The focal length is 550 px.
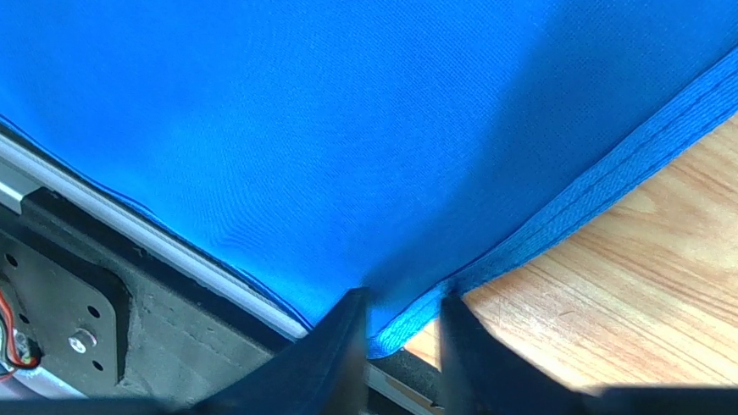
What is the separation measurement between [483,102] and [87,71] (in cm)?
11.7

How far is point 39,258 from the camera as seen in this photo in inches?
8.42

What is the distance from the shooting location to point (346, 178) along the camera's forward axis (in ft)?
0.463

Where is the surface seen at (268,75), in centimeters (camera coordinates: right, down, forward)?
(-2.4, -3.1, 13.5)

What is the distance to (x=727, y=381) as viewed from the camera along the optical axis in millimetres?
124

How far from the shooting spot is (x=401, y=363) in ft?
0.658

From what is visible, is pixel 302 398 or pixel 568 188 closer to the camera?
pixel 302 398

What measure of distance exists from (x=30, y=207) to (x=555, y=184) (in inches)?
7.78

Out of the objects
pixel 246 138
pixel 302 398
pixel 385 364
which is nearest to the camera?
pixel 302 398

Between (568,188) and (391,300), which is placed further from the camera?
(391,300)

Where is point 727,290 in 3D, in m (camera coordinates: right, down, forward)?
(0.078, 0.018, 0.112)

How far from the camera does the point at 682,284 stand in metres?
0.116

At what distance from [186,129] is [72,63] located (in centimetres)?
4.0

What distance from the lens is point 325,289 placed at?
16.7cm

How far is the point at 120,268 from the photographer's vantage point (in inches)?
8.33

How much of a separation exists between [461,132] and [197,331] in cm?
14.2

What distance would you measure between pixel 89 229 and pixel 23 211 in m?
0.028

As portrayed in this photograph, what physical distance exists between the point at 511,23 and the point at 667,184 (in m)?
0.045

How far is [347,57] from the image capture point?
12.3 centimetres

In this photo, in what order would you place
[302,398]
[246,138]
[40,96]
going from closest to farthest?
[302,398]
[246,138]
[40,96]

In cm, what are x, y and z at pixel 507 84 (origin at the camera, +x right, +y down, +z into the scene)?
(2.8, -2.5, 10.9)

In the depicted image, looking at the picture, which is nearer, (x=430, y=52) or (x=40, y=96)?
(x=430, y=52)

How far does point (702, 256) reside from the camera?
11.1 cm
